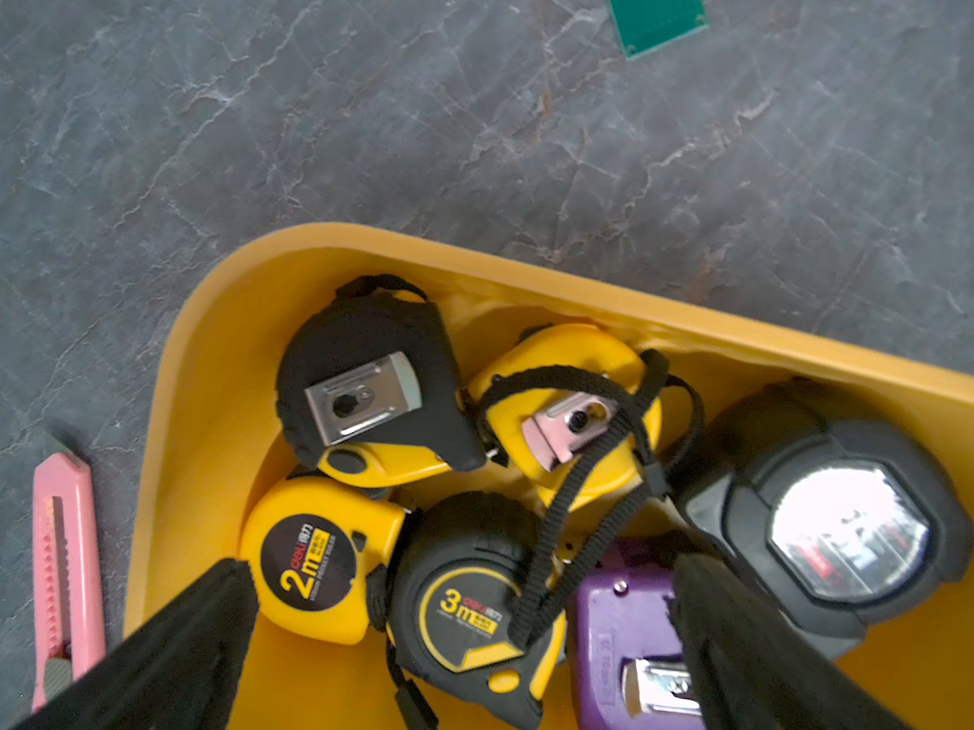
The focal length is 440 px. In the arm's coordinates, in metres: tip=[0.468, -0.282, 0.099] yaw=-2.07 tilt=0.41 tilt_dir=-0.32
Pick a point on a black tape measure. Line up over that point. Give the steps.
Black tape measure: pixel (461, 564)
Going straight down, the gripper lands at: (467, 464)
Error right in the image ≈ -0.001 m
Error up in the image ≈ -0.020 m
Image right, in the arm's axes = (cos(yaw), sin(yaw)) = (cos(-2.07), sin(-2.07)) = (-0.479, -0.878)
Image up, in the arm's axes = (-sin(yaw), cos(yaw)) = (0.878, -0.479)
Move = error right * image right + error up * image up = -0.001 * (-0.479, -0.878) + (-0.020) * (0.878, -0.479) = (-0.017, 0.010) m
Target = tip + move = (0.468, -0.282) + (-0.017, 0.010) = (0.451, -0.272) m
Distance to move = sqrt((-0.017)^2 + 0.010^2) = 0.01972 m
Lined up to begin with (within 0.02 m)? 0.01972 < 0.02, so yes
